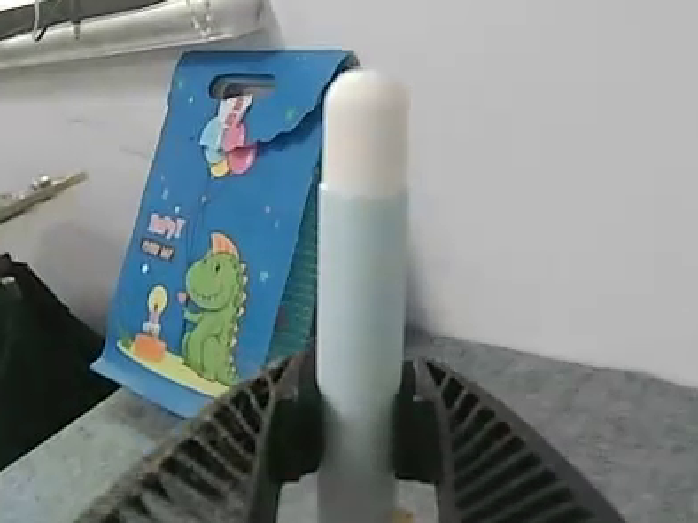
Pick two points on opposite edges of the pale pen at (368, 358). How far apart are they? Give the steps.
Actual span ≈ 1.2 cm
Edges: (316, 358), (402, 359)
Apparent span = √((402 - 316)² + (359 - 358)²) = 86 px
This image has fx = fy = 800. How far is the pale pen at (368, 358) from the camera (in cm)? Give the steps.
Distance = focal length × actual span / apparent span = 800 × 1.2 / 86 = 11.2 cm
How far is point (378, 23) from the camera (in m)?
0.521
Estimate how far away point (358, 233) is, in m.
0.105
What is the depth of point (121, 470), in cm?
55.0
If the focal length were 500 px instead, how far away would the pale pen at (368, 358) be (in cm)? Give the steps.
Distance = focal length × actual span / apparent span = 500 × 1.2 / 86 = 7.0 cm
